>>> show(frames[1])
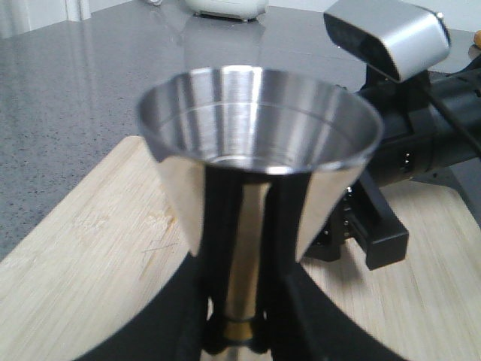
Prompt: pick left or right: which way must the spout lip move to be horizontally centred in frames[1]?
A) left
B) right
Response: A

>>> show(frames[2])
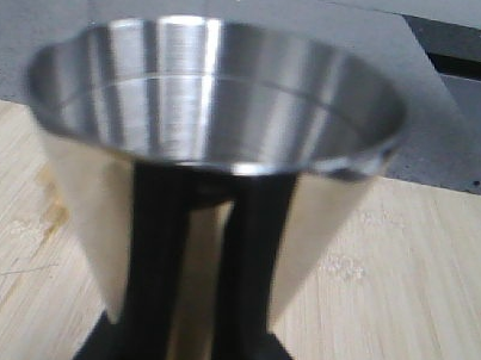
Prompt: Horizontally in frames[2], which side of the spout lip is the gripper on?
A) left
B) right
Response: B

